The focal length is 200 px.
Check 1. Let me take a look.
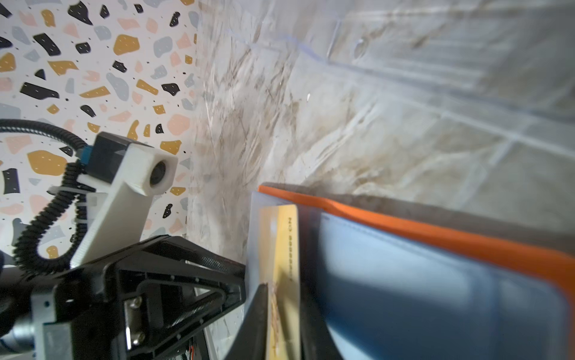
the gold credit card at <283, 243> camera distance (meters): 0.094
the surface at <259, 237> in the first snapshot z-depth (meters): 0.132
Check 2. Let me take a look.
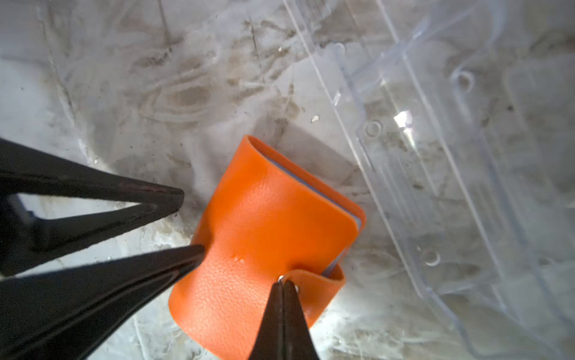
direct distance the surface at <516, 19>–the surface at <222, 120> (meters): 0.130
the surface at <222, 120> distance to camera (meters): 0.113
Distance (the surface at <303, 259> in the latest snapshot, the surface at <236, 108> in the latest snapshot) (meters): 0.081
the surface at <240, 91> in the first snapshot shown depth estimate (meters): 0.210
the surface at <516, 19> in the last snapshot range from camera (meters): 0.076
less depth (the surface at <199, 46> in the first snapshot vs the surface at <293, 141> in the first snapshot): surface at <293, 141> in the first snapshot
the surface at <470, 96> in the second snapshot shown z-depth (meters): 0.083
